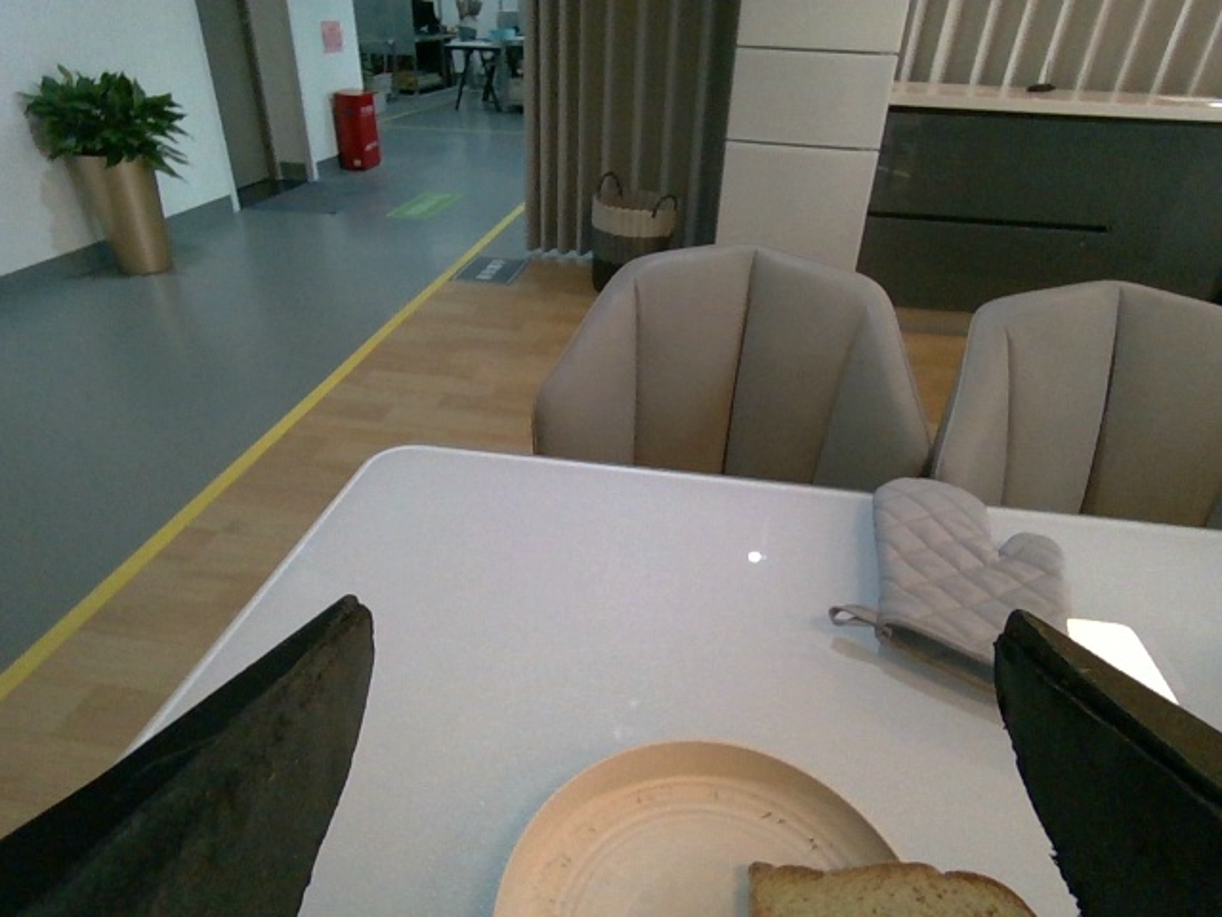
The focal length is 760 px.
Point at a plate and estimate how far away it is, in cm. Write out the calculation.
Pixel: (669, 831)
Opposite edges: (526, 829), (875, 829)
Size in pixels = 875 - 526 = 349 px
Real size ≈ 18.9 cm
Depth = focal length × real size / size in pixels = 760 × 18.9 / 349 = 41.2 cm
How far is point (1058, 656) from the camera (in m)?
0.088
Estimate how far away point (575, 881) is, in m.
0.408
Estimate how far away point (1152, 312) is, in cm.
82.6
